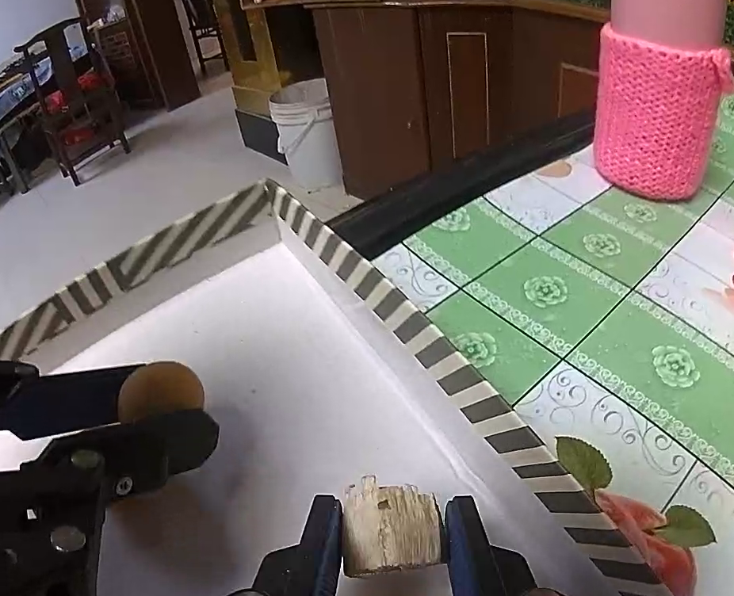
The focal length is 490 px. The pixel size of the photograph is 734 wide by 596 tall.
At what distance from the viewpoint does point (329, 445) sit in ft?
0.512

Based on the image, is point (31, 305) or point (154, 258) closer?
point (154, 258)

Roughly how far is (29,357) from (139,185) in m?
2.354

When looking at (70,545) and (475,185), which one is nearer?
(70,545)

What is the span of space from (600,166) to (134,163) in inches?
107.63

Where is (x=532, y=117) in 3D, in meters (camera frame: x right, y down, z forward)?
(0.425, -0.494, 1.188)

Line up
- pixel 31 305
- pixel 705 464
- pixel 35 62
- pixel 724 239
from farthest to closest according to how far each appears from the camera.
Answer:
pixel 35 62 → pixel 31 305 → pixel 724 239 → pixel 705 464

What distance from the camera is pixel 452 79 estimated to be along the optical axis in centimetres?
119.4

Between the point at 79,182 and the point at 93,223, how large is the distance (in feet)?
2.354

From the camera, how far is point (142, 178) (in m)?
2.285

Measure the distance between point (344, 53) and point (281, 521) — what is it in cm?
144.1

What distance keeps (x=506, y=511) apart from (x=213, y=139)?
8.777 ft

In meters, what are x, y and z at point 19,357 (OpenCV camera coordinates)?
(-0.156, 0.019, 0.177)

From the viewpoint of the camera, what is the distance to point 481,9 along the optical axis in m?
1.044

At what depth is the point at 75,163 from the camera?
2.648 meters

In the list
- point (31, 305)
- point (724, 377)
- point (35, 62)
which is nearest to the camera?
point (724, 377)

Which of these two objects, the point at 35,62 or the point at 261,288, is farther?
the point at 35,62

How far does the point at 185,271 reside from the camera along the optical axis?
21.1cm

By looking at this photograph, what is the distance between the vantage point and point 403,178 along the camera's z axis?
148.4 centimetres

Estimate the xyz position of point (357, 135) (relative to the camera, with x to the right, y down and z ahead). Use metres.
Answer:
(-0.035, -0.531, 1.525)

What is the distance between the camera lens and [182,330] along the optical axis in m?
0.201

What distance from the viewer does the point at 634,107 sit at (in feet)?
0.755

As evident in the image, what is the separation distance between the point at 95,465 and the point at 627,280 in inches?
8.81
